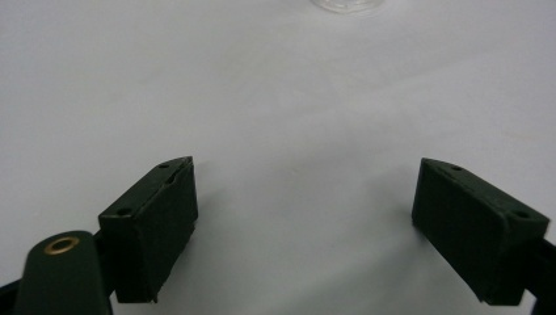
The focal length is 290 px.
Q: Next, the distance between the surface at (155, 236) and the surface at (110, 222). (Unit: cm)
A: 1.1 cm
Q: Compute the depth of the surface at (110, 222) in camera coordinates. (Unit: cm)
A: 6.0 cm
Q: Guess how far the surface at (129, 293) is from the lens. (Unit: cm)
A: 6.5 cm
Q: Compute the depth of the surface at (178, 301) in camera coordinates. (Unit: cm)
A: 9.3 cm
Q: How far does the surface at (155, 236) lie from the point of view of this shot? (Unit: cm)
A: 6.8 cm
